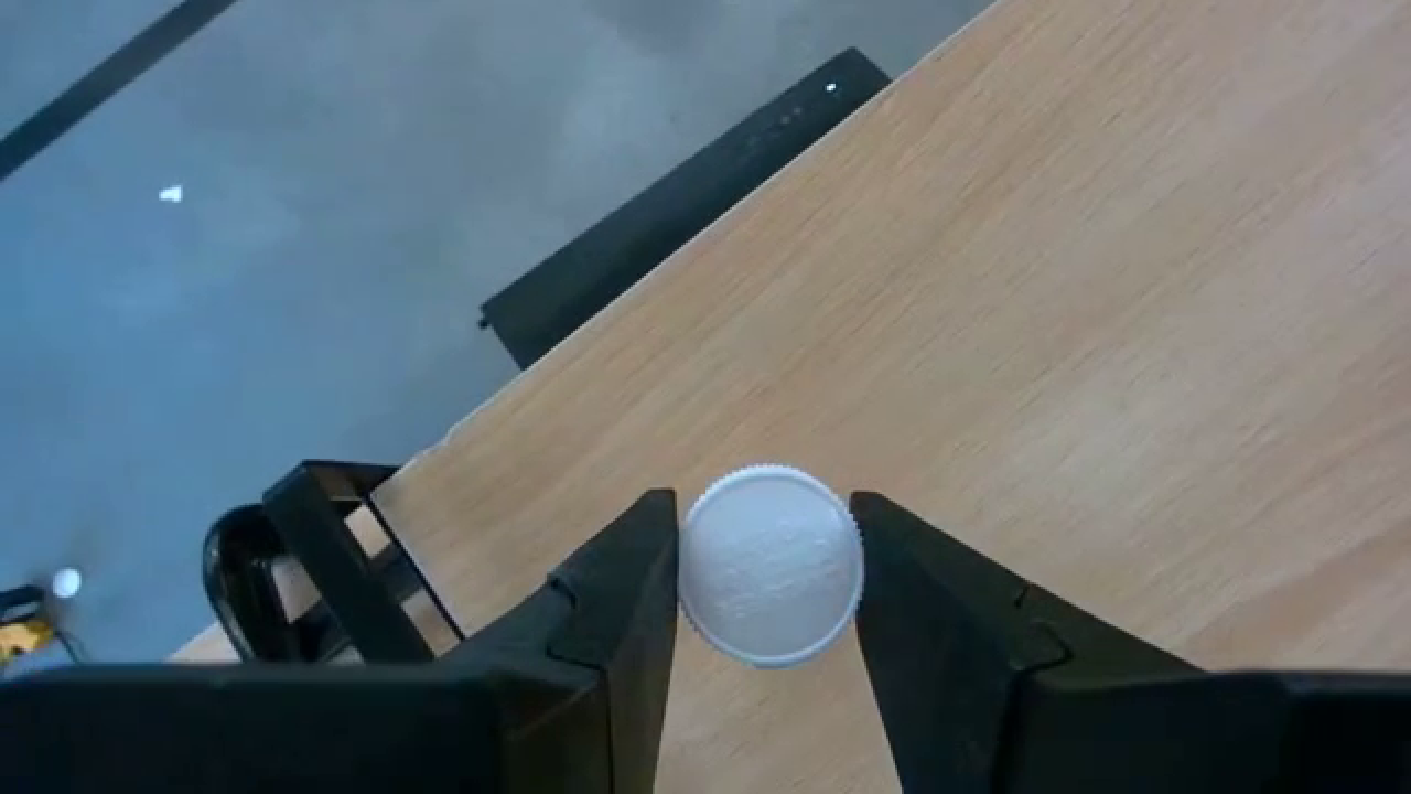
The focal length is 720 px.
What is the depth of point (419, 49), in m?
1.179
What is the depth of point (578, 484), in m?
0.159
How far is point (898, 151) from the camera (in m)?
0.162
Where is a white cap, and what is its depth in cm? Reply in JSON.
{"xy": [772, 543], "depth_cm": 9.6}
